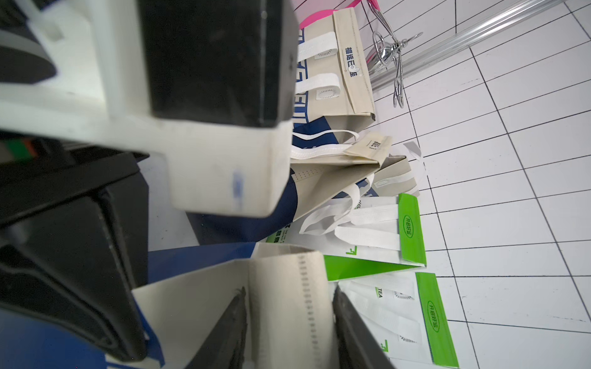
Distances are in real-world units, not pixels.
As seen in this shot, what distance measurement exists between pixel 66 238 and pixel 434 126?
0.681 m

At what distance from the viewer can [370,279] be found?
37.4cm

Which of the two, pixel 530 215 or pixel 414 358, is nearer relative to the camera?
pixel 414 358

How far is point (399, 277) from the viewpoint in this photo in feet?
1.197

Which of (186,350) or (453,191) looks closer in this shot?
(186,350)

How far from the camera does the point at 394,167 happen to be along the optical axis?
39.5 cm

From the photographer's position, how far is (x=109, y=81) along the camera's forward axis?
0.046 meters

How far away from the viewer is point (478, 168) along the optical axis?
0.487 m

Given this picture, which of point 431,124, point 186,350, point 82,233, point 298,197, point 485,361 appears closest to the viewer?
point 82,233

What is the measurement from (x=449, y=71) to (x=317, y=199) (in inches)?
24.19

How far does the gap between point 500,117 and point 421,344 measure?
48.9cm

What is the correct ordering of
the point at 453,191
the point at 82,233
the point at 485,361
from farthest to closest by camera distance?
1. the point at 453,191
2. the point at 485,361
3. the point at 82,233

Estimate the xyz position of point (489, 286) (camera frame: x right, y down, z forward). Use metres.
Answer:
(0.379, 0.186, 0.425)

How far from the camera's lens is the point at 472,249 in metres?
0.454

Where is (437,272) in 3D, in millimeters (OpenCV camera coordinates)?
(314, 181, 477)

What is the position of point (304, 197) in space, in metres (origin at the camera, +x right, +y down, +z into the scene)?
(0.009, 0.013, 0.229)

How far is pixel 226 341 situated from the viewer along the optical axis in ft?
0.215

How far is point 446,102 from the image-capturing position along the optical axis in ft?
1.851

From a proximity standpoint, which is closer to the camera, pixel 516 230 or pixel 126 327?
pixel 126 327

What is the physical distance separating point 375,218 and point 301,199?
0.562ft

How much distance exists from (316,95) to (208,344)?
0.299 metres

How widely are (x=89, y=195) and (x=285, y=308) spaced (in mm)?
85

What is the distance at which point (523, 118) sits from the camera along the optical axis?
0.467 metres
